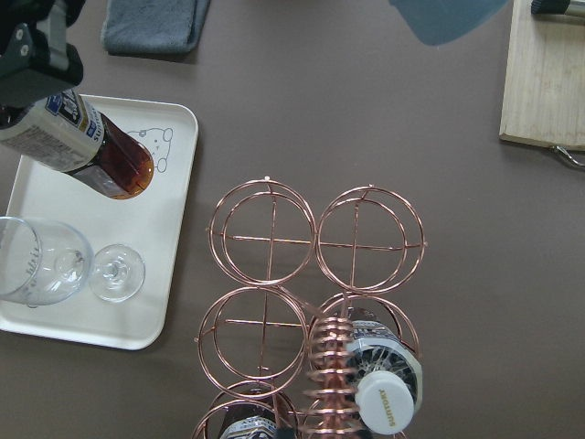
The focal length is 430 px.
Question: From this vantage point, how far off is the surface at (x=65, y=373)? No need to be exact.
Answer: around 20 inches

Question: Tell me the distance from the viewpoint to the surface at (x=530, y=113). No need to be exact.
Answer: around 20 inches

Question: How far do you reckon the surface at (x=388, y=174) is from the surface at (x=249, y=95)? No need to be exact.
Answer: around 8 inches

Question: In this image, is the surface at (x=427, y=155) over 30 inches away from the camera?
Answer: no

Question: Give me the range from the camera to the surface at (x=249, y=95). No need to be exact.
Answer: around 22 inches

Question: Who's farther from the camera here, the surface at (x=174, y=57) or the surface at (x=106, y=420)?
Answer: the surface at (x=174, y=57)

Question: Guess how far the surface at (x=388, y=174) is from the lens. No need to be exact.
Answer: around 21 inches

